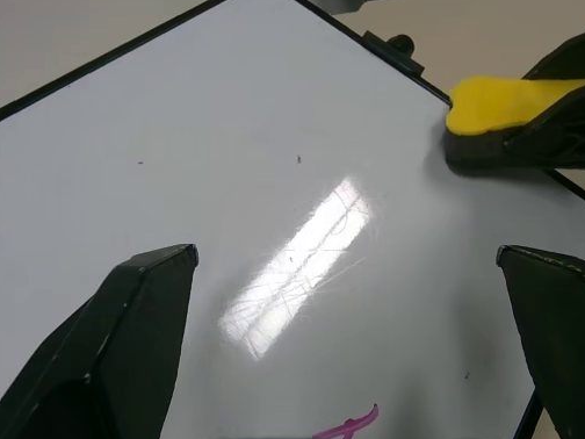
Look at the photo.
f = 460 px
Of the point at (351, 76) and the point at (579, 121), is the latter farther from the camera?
No.
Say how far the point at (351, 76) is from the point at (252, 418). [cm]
14.3 centimeters.
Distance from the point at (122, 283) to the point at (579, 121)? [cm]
13.9 centimeters.
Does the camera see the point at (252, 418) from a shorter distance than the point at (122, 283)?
No.
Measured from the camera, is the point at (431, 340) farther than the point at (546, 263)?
Yes.
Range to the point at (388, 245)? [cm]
15.7 centimeters.
